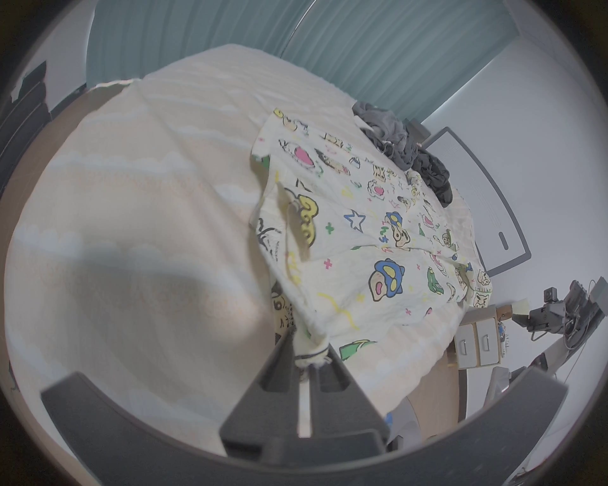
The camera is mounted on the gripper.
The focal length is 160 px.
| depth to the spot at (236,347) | 7.6 centimeters |
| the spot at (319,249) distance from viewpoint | 10.0 centimeters |
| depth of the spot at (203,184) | 10.7 centimeters |
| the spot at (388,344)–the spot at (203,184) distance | 20.5 centimeters |
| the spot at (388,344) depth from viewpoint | 12.4 centimeters |
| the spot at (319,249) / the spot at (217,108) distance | 22.7 centimeters |
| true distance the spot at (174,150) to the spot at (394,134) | 57.3 centimeters |
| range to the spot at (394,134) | 42.1 centimeters |
